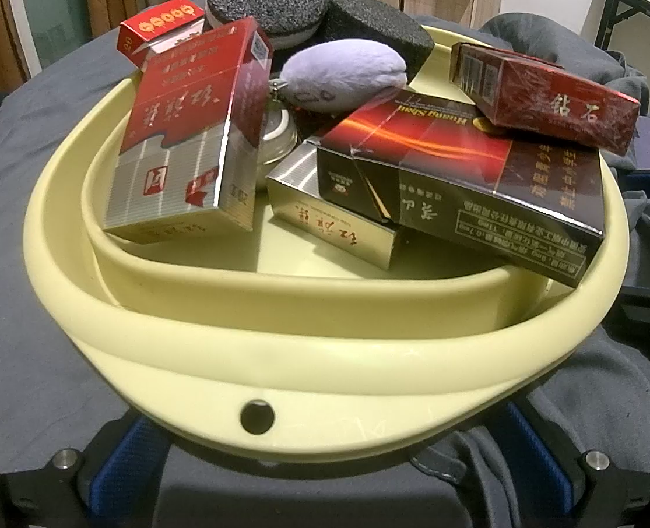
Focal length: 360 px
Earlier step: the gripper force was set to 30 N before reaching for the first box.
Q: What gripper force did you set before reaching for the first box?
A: The gripper force was set to 30 N.
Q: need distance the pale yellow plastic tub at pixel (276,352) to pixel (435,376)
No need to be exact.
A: A string stretched from the pale yellow plastic tub at pixel (276,352) to pixel (435,376) would measure 4 cm.
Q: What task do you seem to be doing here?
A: Sorting small boxes in a tub
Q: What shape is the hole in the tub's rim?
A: Round
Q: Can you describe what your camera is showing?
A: A pale yellow plastic tub sits on grey fabric, holding several small printed boxes, a lilac plush-looking item and dark speckled objects, with gripper parts at the bottom corners.
